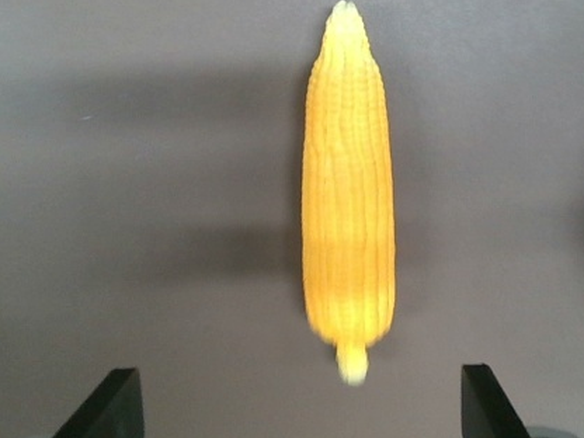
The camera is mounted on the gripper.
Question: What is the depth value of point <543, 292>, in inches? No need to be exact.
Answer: About 13 inches.

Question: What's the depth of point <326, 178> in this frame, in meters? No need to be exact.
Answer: About 0.27 meters.

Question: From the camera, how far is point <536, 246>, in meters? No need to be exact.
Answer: About 0.31 meters.

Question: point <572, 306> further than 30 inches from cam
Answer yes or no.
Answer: No.

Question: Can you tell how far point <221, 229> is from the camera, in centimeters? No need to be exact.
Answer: About 32 centimeters.

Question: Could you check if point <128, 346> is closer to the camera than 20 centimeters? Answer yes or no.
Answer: No.

